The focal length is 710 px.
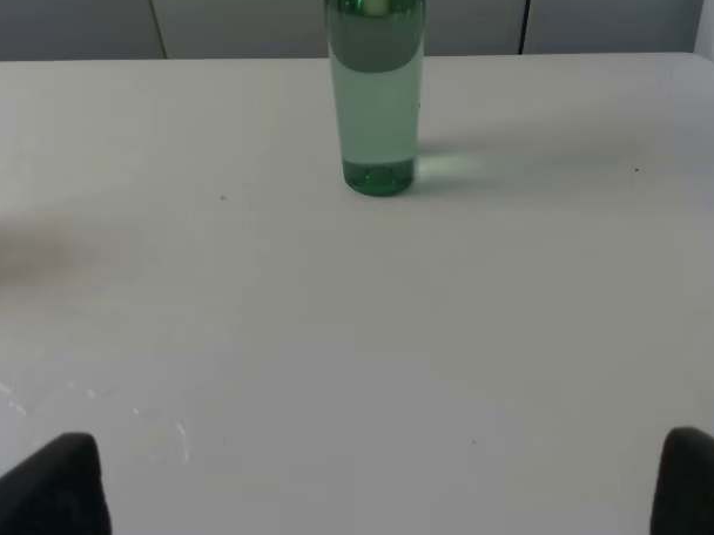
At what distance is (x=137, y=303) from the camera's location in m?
0.472

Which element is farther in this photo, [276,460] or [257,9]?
[257,9]

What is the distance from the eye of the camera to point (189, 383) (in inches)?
16.83

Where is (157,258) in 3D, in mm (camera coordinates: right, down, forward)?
(-140, -6, 499)

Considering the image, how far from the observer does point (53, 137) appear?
0.599m

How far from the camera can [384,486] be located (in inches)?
14.91

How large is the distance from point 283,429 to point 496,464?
0.119 metres

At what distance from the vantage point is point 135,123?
0.609 m

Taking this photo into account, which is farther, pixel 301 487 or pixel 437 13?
pixel 437 13

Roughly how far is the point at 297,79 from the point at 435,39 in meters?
0.190

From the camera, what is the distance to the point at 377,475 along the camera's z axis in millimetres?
383

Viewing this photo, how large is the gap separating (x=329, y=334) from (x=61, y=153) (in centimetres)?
29.7

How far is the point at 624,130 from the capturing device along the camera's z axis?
0.579 m

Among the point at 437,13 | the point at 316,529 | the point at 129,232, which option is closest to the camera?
the point at 316,529

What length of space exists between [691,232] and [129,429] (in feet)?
1.284

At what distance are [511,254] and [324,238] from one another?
131 millimetres

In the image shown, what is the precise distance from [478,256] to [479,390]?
0.356 feet

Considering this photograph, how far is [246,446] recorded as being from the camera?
1.303ft

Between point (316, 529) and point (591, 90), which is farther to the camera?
point (591, 90)

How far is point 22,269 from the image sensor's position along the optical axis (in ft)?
1.631

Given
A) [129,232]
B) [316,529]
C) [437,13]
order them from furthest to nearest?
1. [437,13]
2. [129,232]
3. [316,529]

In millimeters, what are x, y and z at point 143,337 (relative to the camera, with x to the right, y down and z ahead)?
(-136, 45, 452)

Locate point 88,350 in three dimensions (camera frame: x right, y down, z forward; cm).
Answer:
(-16.9, 5.2, 44.7)
